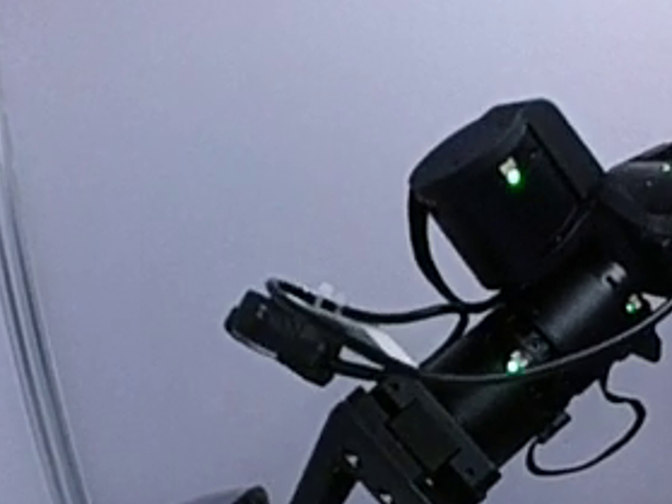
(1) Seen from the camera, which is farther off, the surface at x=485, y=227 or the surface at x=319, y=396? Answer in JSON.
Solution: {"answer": "surface at x=319, y=396"}
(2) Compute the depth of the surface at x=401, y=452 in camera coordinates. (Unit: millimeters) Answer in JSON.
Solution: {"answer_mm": 316}
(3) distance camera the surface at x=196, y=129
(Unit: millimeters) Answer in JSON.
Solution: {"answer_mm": 797}
